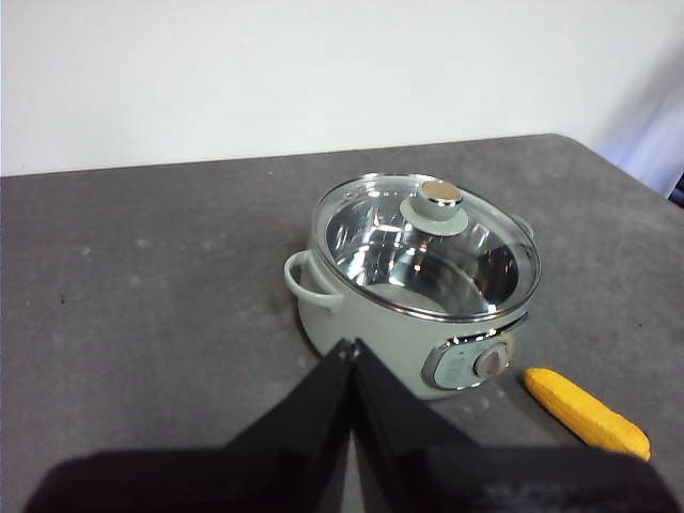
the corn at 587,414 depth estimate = 19.1 inches.
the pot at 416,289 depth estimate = 24.3 inches.
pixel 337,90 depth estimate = 33.2 inches.
